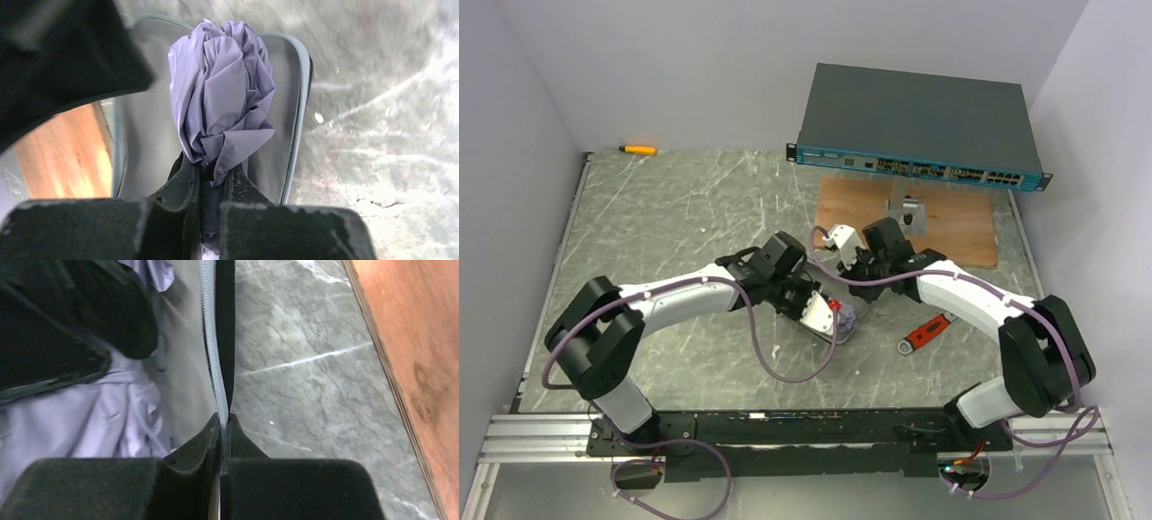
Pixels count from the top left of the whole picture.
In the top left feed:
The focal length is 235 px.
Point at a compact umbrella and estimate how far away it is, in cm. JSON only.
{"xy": [222, 81], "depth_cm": 9.7}
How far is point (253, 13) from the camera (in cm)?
19.3
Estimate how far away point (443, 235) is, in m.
0.165
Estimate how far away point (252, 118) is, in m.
0.108
